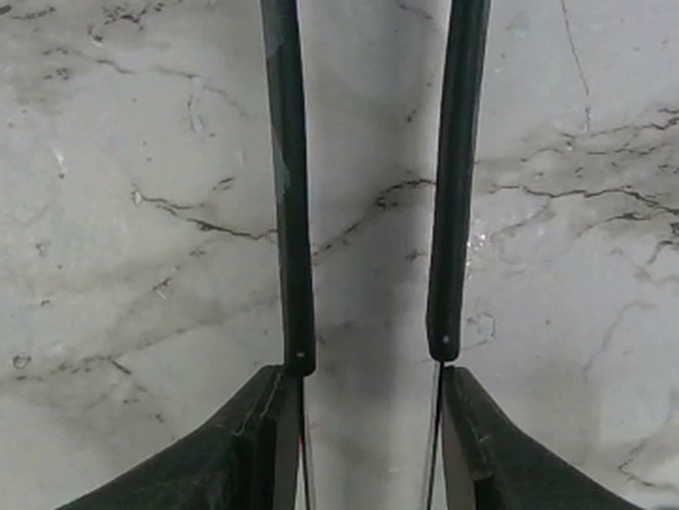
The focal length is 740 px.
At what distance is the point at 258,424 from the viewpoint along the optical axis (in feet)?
0.364

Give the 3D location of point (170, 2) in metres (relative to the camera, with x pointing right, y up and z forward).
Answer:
(-0.032, 0.048, 0.145)

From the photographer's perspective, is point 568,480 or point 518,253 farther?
point 518,253

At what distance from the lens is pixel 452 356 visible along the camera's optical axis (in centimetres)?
16.8

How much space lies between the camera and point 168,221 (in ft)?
0.520

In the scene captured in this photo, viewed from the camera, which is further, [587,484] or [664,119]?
[664,119]

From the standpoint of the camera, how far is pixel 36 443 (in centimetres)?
17.3

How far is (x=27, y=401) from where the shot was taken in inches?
6.66

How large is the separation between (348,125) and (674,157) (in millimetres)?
74

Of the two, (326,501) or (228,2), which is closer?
(228,2)

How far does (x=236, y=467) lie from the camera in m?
0.095

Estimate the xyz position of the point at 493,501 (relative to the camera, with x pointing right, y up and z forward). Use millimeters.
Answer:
(17, -27, 80)

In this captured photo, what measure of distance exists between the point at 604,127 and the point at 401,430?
3.36 inches

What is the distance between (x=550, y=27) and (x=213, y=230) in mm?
82

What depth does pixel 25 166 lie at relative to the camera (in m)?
0.153

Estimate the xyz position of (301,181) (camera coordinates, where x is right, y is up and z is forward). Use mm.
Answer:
(-7, 15, 155)

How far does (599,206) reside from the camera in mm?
164

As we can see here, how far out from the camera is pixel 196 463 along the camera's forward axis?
0.095 metres

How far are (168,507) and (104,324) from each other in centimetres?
9.1

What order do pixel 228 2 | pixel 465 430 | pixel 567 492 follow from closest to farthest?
pixel 567 492 → pixel 465 430 → pixel 228 2

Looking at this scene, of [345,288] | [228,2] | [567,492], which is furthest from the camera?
[345,288]

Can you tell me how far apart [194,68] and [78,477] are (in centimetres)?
9.9

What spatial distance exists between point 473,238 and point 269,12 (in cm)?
6.4
